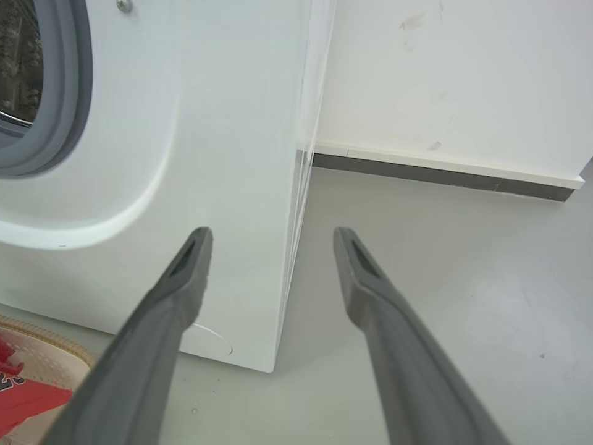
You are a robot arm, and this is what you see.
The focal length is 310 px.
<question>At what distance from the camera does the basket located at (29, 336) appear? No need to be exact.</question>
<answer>Approximately 317 millimetres.</answer>
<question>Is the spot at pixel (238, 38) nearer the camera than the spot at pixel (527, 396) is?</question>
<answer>Yes.</answer>
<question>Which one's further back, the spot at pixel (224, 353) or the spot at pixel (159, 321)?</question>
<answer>The spot at pixel (224, 353).</answer>
